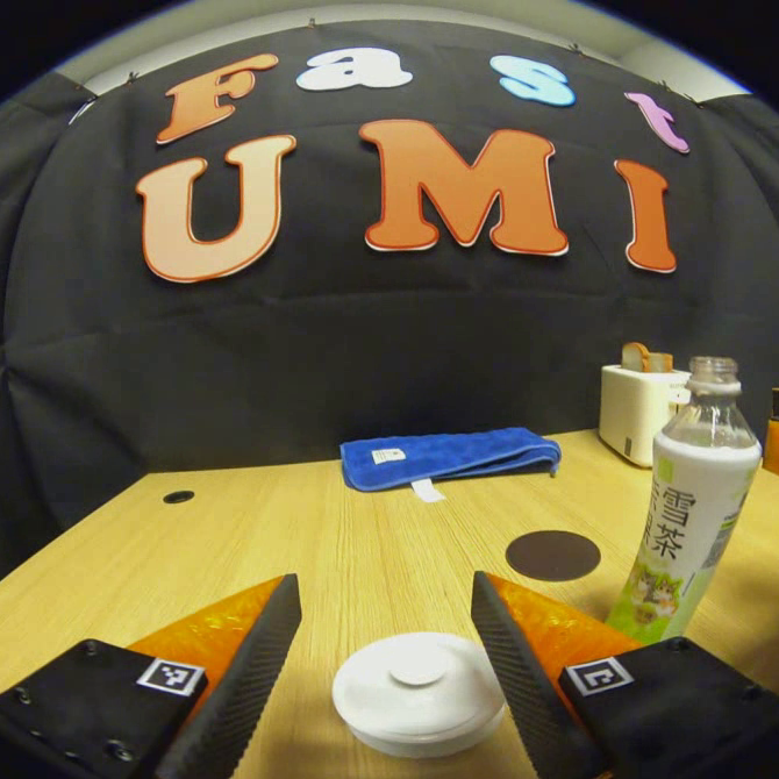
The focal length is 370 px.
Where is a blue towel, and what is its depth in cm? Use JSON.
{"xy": [388, 461], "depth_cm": 58.9}
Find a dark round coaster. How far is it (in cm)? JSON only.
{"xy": [554, 556], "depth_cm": 29.1}
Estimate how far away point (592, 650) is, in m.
0.07
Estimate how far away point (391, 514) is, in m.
0.44
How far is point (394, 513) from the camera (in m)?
0.45
